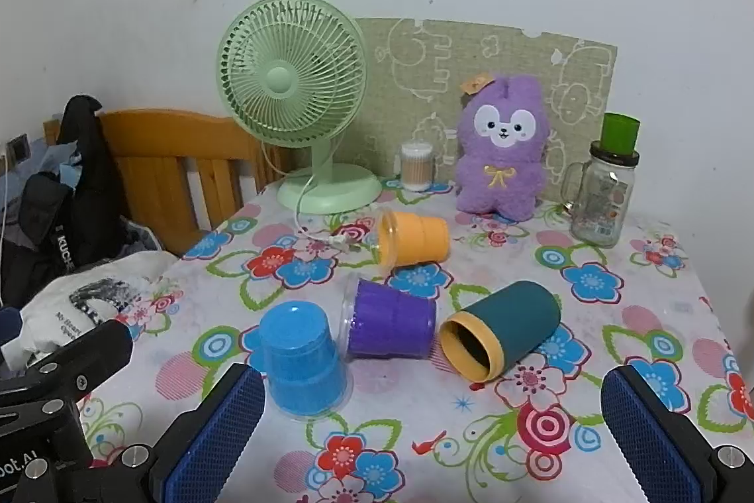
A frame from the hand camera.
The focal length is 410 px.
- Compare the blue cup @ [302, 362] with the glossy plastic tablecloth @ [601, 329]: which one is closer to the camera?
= blue cup
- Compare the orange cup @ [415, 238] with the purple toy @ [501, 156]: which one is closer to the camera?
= orange cup
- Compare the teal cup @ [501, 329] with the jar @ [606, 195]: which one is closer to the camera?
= teal cup
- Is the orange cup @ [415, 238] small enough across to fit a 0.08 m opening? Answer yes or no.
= yes
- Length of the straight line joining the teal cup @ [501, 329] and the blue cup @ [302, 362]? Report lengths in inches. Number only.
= 6.4
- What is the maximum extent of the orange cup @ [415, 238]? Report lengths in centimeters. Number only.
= 9.3
